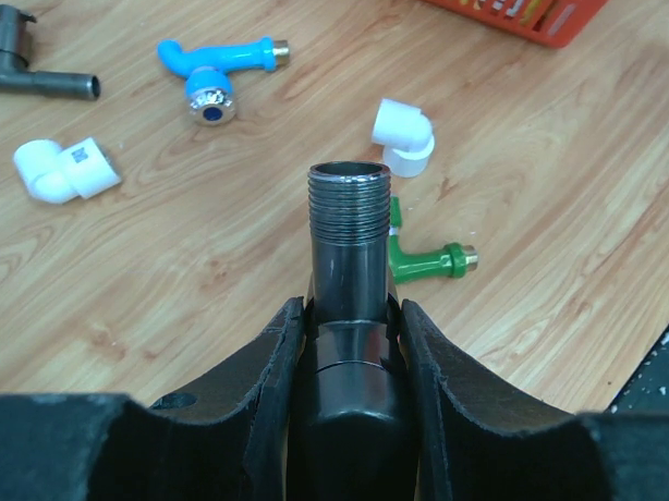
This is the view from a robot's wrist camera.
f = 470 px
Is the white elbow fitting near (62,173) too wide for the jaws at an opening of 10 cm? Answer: No.
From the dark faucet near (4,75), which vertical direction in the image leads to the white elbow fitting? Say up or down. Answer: Down.
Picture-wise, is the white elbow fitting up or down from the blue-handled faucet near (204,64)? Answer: Down.
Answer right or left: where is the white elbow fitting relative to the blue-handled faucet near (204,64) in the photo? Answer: Left.
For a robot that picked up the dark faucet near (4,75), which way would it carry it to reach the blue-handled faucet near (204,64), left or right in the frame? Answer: Right.
